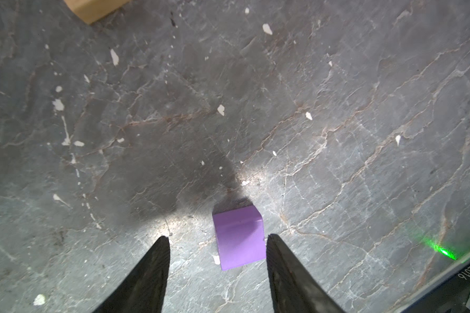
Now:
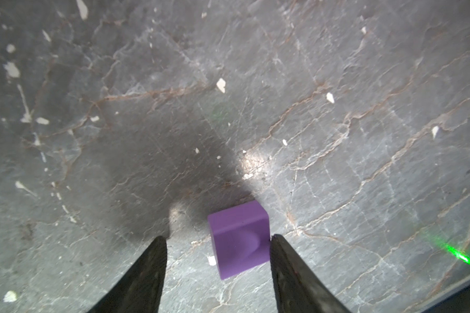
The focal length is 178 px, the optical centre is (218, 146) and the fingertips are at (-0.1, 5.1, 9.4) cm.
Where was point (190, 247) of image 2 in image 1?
[198, 248]
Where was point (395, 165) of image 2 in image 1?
[368, 169]
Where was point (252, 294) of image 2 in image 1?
[254, 291]
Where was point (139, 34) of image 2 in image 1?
[157, 74]
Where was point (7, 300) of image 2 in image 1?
[36, 304]
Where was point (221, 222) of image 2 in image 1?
[222, 222]
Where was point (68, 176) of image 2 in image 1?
[96, 188]
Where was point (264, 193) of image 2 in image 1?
[259, 196]
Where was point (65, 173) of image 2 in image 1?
[94, 186]
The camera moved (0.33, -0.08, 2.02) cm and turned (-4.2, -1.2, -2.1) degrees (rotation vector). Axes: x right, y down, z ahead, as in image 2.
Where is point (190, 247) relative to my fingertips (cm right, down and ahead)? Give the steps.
In image 1: (198, 248)
Lens distortion: small
With the camera's turn undone = (198, 248) rotated by (4.2, 1.2, 2.1) degrees = (199, 230)
Shift in y = 230 − 247 = -17 px
Pixels from centre = 230 − 146 = 84 px
Depth = (focal length × move down − pixels from centre × move ahead) ÷ shift = (178 × (-0.08) − 84 × 2.02) ÷ (-17) = (-14.24 − 169.68) ÷ (-17) = -183.92 ÷ (-17) = 10.8 cm
Right of the camera ≈ -1.7 cm
Down from the camera ≈ 5.8 cm
From the fingertips = (right, down, depth) − fingertips = (-1.7, 5.8, 10.8) − (-0.1, 5.1, 9.4) = (-1.6, 0.7, 1.4) cm
Would the fingertips close on that exact spot? maybe
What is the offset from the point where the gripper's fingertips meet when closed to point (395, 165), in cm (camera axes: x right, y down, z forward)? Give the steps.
In image 1: (368, 169)
Lens distortion: small
With the camera's turn undone = (368, 169) rotated by (4.2, 1.2, 2.1) degrees = (373, 162)
Shift in x = 373 − 395 = -22 px
Pixels from centre = 373 − 218 = 155 px
Depth = (focal length × move right − pixels from centre × move ahead) ÷ shift = (178 × 0.33 − 155 × 2.02) ÷ (-22) = (58.74 − 313.1) ÷ (-22) = -254.36 ÷ (-22) = 11.6 cm
Right of the camera = (x − centre x) × depth ÷ focal length = (395 − 218) × 11.6 ÷ 178 = 11.5 cm
Down from the camera = (y − centre y) × depth ÷ focal length = (165 − 146) × 11.6 ÷ 178 = 1.2 cm
From the fingertips = (right, down, depth) − fingertips = (11.5, 1.2, 11.6) − (-0.1, 5.1, 9.4) = (11.6, -3.9, 2.2) cm
Would the fingertips close on that exact spot? no
